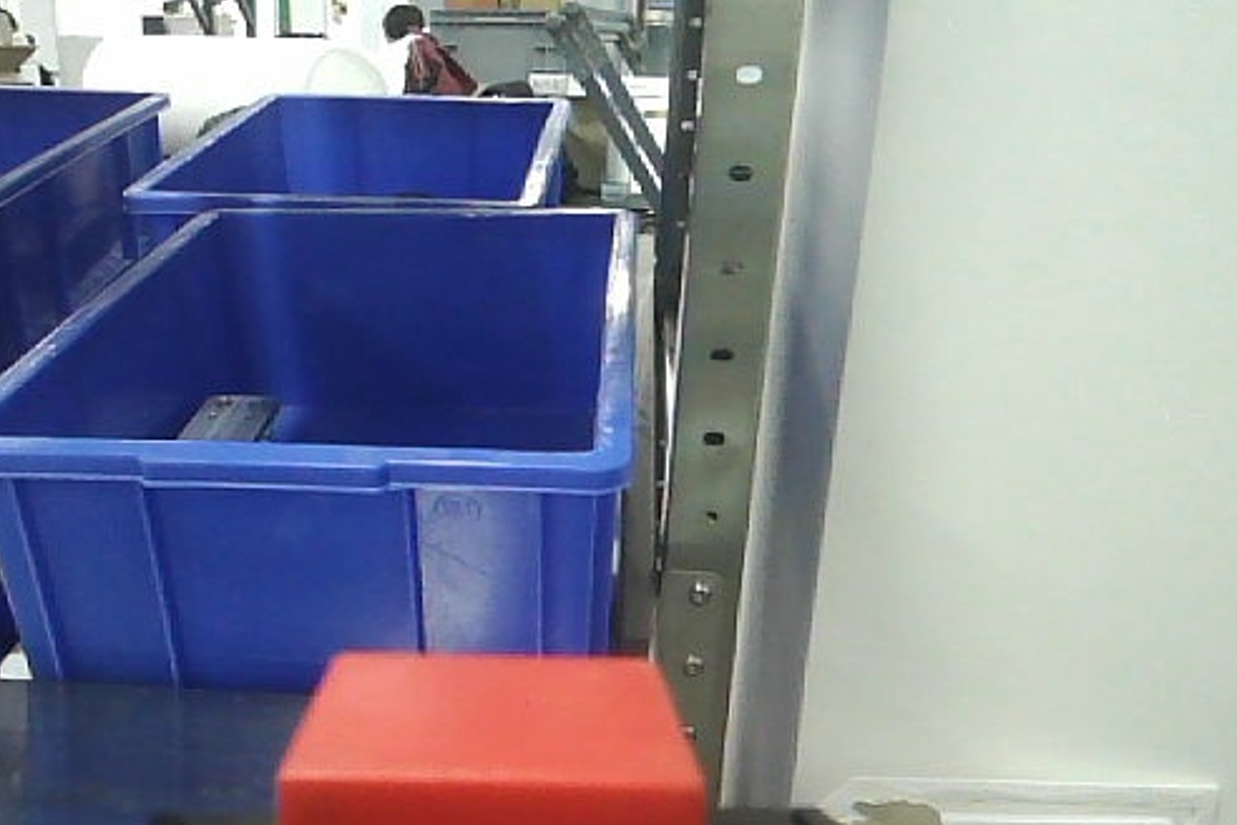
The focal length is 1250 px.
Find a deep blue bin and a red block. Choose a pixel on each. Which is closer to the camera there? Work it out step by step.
Deep blue bin: pixel (302, 149), depth ≈ 141.3 cm
Red block: pixel (494, 816), depth ≈ 9.1 cm
Depths: 9.1 < 141.3
Answer: red block
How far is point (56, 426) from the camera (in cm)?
71.5
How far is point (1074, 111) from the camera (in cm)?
70.7
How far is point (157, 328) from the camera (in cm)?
86.5
